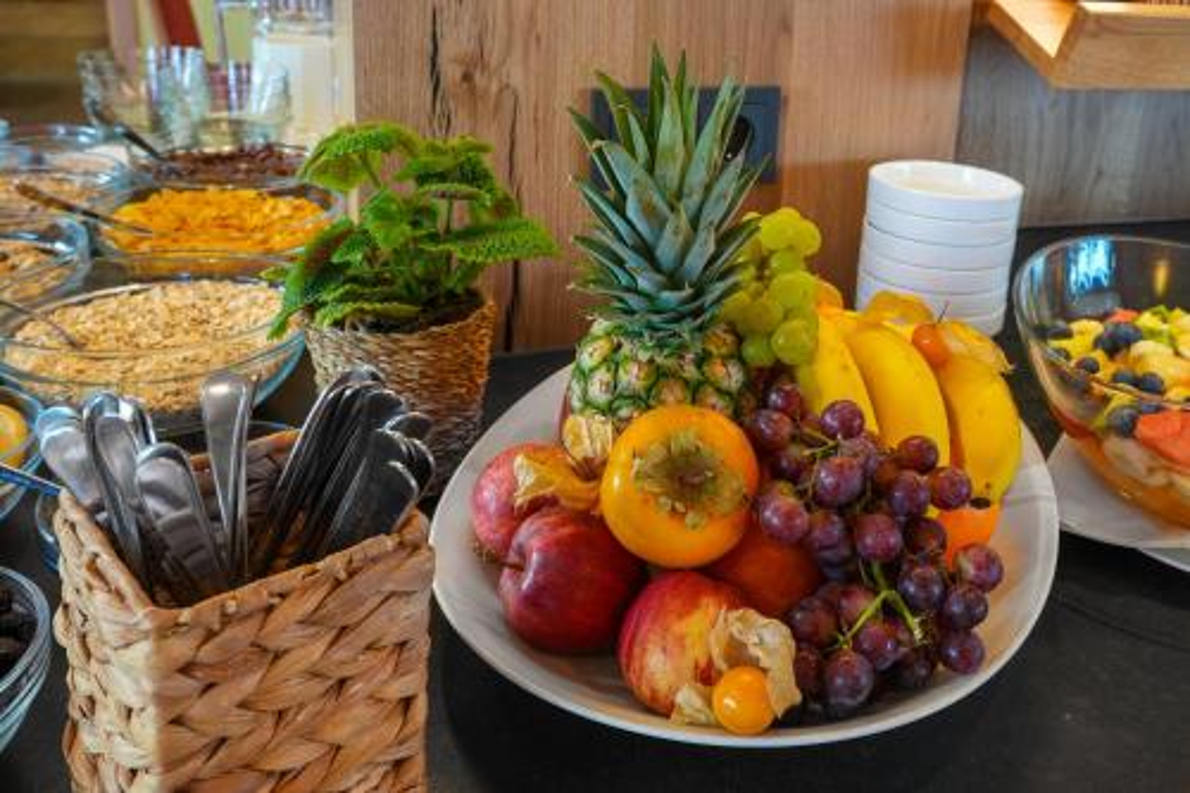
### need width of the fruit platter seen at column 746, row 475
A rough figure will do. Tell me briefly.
Probably around 36 cm.

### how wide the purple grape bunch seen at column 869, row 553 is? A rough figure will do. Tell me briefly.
It measures about 12 cm.

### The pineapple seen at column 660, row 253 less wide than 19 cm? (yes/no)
Yes

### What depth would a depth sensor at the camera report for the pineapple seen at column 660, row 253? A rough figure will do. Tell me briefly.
That's 110 cm.

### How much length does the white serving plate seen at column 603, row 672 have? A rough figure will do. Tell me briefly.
Around 36 cm long.

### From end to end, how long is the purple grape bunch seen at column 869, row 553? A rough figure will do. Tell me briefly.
19 cm.

